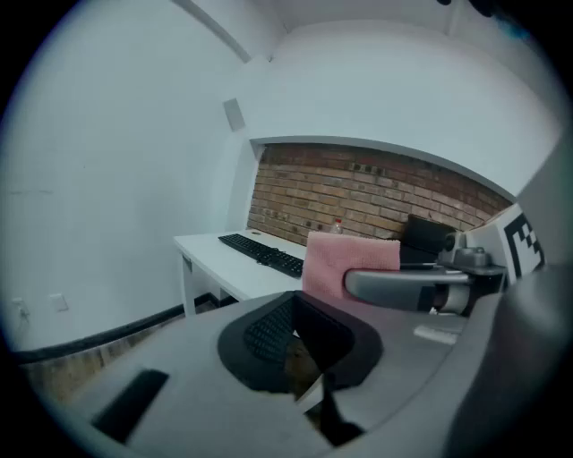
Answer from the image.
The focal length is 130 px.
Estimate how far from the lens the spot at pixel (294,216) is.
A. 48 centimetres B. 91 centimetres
B
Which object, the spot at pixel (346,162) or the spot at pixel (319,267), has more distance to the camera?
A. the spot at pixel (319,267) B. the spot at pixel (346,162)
B
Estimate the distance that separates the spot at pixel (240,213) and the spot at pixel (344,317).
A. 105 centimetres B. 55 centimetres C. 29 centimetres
A
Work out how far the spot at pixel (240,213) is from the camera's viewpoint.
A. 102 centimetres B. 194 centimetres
A
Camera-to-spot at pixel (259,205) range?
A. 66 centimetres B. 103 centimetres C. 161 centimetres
B
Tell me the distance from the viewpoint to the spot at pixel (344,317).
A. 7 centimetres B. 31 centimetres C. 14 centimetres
A
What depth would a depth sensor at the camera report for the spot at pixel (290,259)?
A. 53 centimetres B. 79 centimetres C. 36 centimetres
A
